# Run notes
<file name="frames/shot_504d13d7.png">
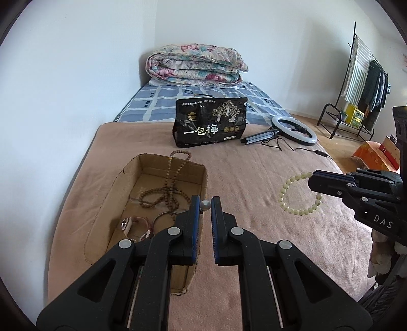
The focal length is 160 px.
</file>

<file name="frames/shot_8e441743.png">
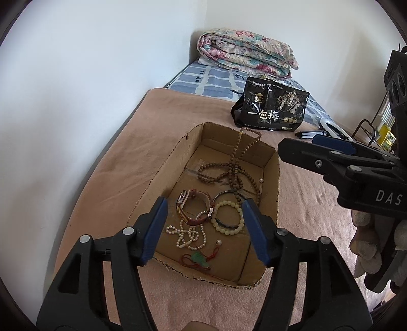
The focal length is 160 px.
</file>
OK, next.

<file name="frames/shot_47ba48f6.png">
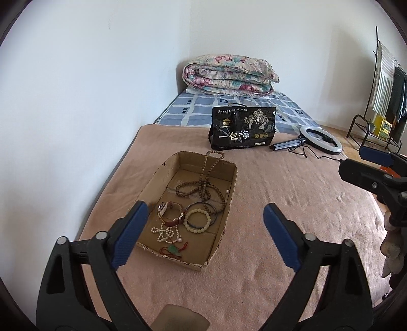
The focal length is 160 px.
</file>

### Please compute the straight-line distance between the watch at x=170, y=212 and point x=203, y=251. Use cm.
Point x=203, y=251 lies at a distance from the watch at x=170, y=212 of about 11.5 cm.

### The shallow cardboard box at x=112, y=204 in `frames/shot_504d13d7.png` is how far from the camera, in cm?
The z-distance from the camera to the shallow cardboard box at x=112, y=204 in `frames/shot_504d13d7.png` is 25.2 cm.

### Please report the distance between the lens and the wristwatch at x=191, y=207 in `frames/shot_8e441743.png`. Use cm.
From where the picture was taken, the wristwatch at x=191, y=207 in `frames/shot_8e441743.png` is about 24.6 cm away.

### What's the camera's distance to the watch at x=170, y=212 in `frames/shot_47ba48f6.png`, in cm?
The distance between the lens and the watch at x=170, y=212 in `frames/shot_47ba48f6.png` is 33.1 cm.

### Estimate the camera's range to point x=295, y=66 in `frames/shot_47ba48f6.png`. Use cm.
Point x=295, y=66 in `frames/shot_47ba48f6.png` is at a depth of 125.4 cm.

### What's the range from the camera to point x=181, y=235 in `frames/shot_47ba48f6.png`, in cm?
The depth of point x=181, y=235 in `frames/shot_47ba48f6.png` is 28.9 cm.

